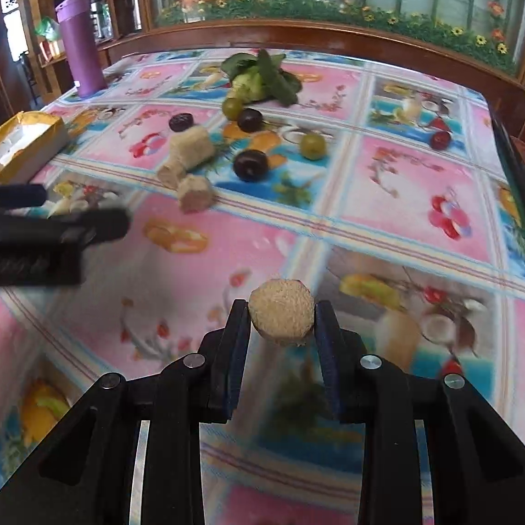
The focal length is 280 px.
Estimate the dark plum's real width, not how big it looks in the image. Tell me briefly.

Approximately 29 millimeters.

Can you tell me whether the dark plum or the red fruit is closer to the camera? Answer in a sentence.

The dark plum is in front.

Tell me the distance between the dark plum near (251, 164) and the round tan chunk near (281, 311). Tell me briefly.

~126 millimeters

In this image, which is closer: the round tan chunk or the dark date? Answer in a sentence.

The round tan chunk is nearer.

